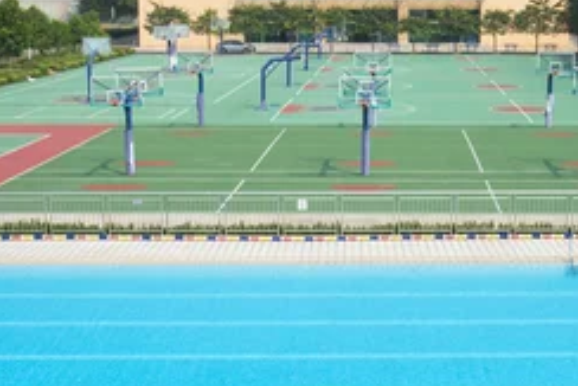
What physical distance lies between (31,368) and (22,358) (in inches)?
19.1

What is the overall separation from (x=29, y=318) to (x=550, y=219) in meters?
11.4

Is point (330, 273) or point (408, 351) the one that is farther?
point (330, 273)

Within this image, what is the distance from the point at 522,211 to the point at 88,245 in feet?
31.6

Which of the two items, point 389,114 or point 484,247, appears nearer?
point 484,247

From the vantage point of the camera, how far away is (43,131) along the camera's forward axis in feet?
148

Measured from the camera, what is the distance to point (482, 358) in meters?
18.2

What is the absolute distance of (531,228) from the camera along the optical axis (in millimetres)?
25558

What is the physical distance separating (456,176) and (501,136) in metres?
9.41

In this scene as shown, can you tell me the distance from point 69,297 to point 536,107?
34.2 metres

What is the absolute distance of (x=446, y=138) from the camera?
41725 millimetres

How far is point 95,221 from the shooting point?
26.8m

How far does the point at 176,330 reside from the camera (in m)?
20.0

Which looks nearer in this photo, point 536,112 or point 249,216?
point 249,216

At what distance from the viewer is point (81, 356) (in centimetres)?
1877

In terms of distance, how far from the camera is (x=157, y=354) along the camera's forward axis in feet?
61.8

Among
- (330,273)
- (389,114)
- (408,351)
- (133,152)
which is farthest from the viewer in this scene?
(389,114)

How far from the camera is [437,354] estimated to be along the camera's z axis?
1847cm

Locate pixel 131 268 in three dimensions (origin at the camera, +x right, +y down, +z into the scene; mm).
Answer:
(-2998, 1451, 23911)

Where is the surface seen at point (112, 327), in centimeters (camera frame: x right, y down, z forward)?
(-284, 218, 2019)

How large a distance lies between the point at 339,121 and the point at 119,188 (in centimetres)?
1597

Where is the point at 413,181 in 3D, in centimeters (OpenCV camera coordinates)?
(328, -31, 3259)

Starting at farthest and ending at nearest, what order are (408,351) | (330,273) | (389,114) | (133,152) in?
(389,114) → (133,152) → (330,273) → (408,351)
